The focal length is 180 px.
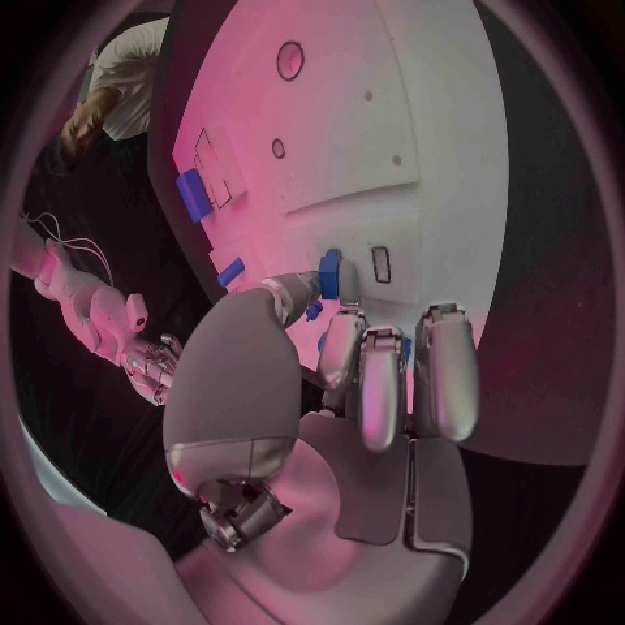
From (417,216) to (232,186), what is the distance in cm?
15.5

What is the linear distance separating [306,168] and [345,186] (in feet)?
0.10

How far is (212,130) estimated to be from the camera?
11.5 cm

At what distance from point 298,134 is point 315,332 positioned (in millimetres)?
177

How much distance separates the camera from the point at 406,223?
0.09 m

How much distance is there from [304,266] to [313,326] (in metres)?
0.08

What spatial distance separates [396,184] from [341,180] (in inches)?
1.30

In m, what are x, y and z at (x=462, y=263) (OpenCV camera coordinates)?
(0.090, -0.024, 0.085)

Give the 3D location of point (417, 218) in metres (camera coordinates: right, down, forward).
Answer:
(0.059, -0.044, 0.087)

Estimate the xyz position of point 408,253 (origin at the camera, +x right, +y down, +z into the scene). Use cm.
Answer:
(5.8, -3.0, 10.0)

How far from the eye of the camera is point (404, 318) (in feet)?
0.45

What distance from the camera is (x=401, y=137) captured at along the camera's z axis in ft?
0.22

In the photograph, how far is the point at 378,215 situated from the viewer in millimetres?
101

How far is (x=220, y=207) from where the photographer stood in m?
0.16

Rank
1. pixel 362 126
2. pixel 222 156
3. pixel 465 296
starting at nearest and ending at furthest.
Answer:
pixel 362 126, pixel 465 296, pixel 222 156

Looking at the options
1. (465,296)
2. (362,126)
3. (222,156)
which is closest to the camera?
(362,126)

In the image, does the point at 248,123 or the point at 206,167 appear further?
the point at 206,167

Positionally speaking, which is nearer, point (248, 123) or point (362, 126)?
point (362, 126)

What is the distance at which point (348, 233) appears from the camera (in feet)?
0.38

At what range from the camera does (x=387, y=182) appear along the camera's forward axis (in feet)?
0.27

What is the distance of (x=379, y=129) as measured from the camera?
0.07 metres

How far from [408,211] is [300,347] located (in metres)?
0.22

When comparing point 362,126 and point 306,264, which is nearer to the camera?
point 362,126
